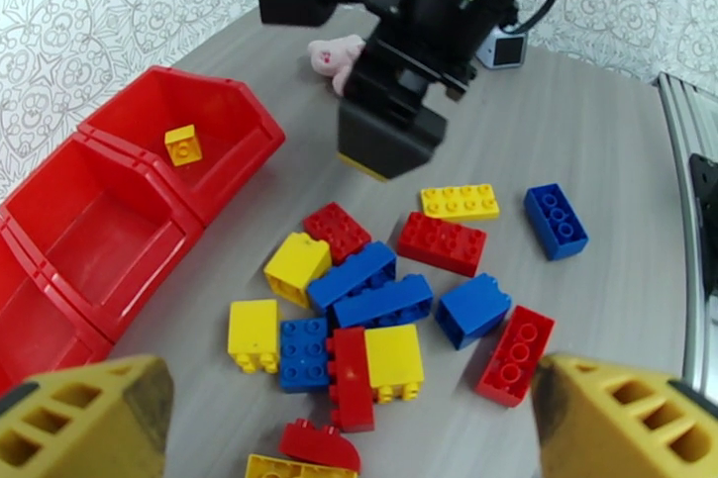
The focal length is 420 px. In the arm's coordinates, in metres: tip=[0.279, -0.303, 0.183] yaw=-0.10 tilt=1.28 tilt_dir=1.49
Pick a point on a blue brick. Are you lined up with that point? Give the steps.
Blue brick: at (562, 235)
Going straight down, the gripper lands at: (367, 465)
Offset right in the image ≈ 0.161 m
Offset up in the image ≈ 0.151 m
Image right, in the arm's axes = (cos(yaw), sin(yaw)) = (cos(-0.10), sin(-0.10)) = (0.995, -0.100)
Image up, in the arm's axes = (-sin(yaw), cos(yaw)) = (0.100, 0.995)
Move = offset right × image right + offset up × image up = 0.161 × (0.995, -0.100) + 0.151 × (0.100, 0.995) = (0.175, 0.134) m
New position = tip + move = (0.279, -0.303) + (0.175, 0.134) = (0.454, -0.169) m
Distance to move = √(0.175² + 0.134²) = 0.220 m
Lined up (within 0.02 m)? 0.220 ≥ 0.02, so no
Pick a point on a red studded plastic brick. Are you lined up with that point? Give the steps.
Red studded plastic brick: at (432, 241)
Going straight down, the gripper lands at: (367, 465)
Offset right in the image ≈ 0.054 m
Offset up in the image ≈ 0.154 m
Image right, in the arm's axes = (cos(yaw), sin(yaw)) = (cos(-0.10), sin(-0.10)) = (0.995, -0.100)
Image up, in the arm's axes = (-sin(yaw), cos(yaw)) = (0.100, 0.995)
Move = offset right × image right + offset up × image up = 0.054 × (0.995, -0.100) + 0.154 × (0.100, 0.995) = (0.069, 0.148) m
New position = tip + move = (0.279, -0.303) + (0.069, 0.148) = (0.348, -0.155) m
Distance to move = √(0.069² + 0.148²) = 0.163 m
Lined up (within 0.02 m)? 0.163 ≥ 0.02, so no
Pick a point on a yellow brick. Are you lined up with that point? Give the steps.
Yellow brick: at (303, 258)
Going straight down, the gripper lands at: (367, 465)
Offset right in the image ≈ -0.039 m
Offset up in the image ≈ 0.141 m
Image right, in the arm's axes = (cos(yaw), sin(yaw)) = (cos(-0.10), sin(-0.10)) = (0.995, -0.100)
Image up, in the arm's axes = (-sin(yaw), cos(yaw)) = (0.100, 0.995)
Move = offset right × image right + offset up × image up = -0.039 × (0.995, -0.100) + 0.141 × (0.100, 0.995) = (-0.025, 0.144) m
New position = tip + move = (0.279, -0.303) + (-0.025, 0.144) = (0.254, -0.159) m
Distance to move = √((-0.025)² + 0.144²) = 0.146 m
Lined up (within 0.02 m)? 0.146 ≥ 0.02, so no
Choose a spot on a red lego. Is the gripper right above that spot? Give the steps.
Red lego: at (503, 383)
Going straight down, the gripper lands at: (367, 465)
Offset right in the image ≈ 0.087 m
Offset up in the image ≈ 0.042 m
Image right, in the arm's axes = (cos(yaw), sin(yaw)) = (cos(-0.10), sin(-0.10)) = (0.995, -0.100)
Image up, in the arm's axes = (-sin(yaw), cos(yaw)) = (0.100, 0.995)
Move = offset right × image right + offset up × image up = 0.087 × (0.995, -0.100) + 0.042 × (0.100, 0.995) = (0.091, 0.033) m
New position = tip + move = (0.279, -0.303) + (0.091, 0.033) = (0.370, -0.270) m
Distance to move = √(0.091² + 0.033²) = 0.097 m
Lined up (within 0.02 m)? 0.097 ≥ 0.02, so no
